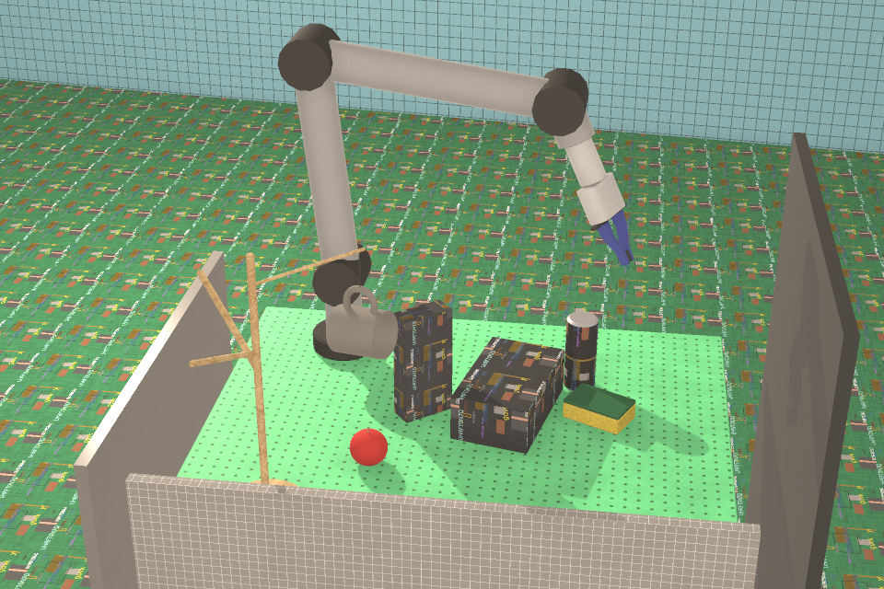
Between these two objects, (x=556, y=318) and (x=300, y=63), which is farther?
(x=556, y=318)

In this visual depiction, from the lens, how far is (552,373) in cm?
230.4

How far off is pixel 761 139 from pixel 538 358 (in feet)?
10.10

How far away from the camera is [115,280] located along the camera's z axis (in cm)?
415.7

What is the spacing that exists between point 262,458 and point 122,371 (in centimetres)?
173.8

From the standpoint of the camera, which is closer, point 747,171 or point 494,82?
point 494,82

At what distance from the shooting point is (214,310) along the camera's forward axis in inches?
102.57

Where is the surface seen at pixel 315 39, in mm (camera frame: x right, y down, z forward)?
(-203, -410, 2249)

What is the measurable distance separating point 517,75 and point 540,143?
2.90 m

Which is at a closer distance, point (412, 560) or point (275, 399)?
point (412, 560)

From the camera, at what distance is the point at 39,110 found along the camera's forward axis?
5.46m

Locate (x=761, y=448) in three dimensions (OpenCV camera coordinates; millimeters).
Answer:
(583, 281, 2553)

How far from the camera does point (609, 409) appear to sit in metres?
2.28

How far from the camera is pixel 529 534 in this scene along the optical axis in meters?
1.92

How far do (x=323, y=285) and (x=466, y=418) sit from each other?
378mm

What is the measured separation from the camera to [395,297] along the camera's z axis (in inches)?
159.89

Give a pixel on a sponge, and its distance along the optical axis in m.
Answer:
[599,408], 2.285 m

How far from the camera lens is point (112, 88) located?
5.70 metres
